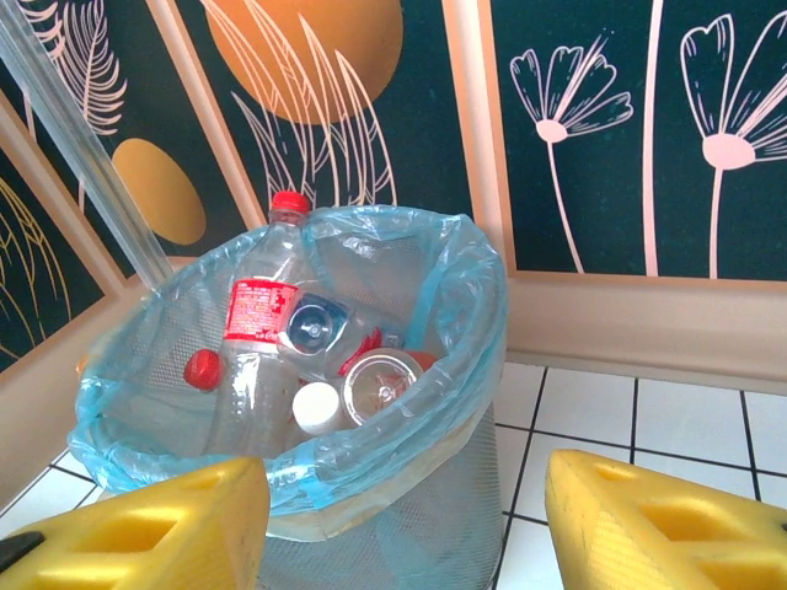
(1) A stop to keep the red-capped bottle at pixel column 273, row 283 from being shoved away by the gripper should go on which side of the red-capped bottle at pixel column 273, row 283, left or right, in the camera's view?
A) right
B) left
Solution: B)
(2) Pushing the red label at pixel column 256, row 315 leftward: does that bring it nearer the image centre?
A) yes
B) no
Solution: B)
